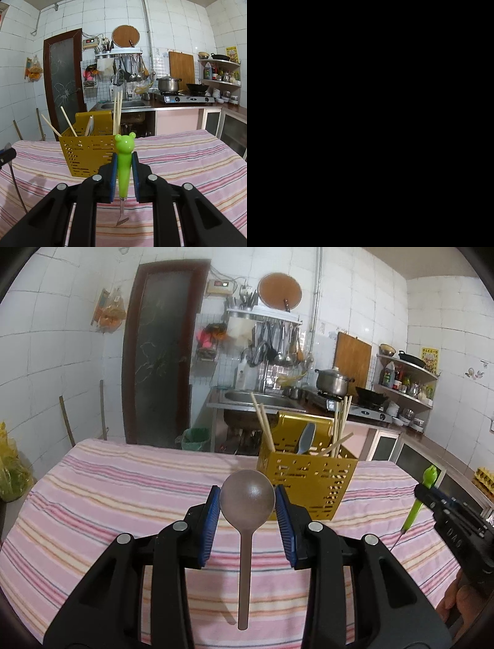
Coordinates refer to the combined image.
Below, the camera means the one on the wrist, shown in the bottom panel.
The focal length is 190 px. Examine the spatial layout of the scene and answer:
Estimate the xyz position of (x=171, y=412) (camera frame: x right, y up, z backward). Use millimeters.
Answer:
(-660, 270, -1557)

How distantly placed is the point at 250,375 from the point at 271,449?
1.294m

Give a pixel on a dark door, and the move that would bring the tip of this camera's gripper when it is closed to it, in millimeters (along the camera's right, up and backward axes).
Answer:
(160,352), offset (-706, 784, -1196)

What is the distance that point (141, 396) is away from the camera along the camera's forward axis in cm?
146.0

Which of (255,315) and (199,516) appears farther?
(255,315)

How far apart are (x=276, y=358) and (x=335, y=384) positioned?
47.0cm

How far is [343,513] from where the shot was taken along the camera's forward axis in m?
0.329

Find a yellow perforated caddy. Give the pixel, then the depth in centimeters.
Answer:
(309,479), 27.4 centimeters

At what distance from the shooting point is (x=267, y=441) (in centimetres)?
27.6

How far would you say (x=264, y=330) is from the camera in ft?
4.222

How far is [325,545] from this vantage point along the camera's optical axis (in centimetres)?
6.1

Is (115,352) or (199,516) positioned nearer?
(199,516)

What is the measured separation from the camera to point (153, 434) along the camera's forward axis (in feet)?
5.341

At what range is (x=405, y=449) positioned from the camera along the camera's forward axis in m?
1.168

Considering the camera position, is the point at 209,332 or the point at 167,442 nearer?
the point at 209,332

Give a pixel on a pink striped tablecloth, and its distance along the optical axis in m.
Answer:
[108, 495], 0.272 m

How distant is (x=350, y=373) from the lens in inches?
60.26

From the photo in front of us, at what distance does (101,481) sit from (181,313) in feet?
4.764

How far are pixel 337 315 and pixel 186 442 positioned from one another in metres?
1.710

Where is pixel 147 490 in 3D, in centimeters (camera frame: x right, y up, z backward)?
(-18.5, -8.6, -31.3)

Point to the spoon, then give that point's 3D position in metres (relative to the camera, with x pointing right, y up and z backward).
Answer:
[247, 499], at (0.000, -0.034, -0.113)
